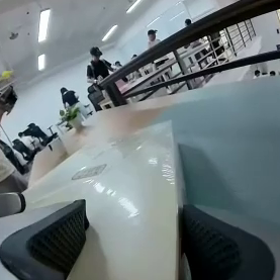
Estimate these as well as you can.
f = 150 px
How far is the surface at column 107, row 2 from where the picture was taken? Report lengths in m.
3.67 meters.
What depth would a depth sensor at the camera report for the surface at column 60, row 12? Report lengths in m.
3.03 meters.
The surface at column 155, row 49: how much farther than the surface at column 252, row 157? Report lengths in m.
0.48 meters.
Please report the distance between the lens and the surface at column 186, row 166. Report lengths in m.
0.28 meters.
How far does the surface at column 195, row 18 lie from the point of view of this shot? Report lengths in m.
3.82 meters.
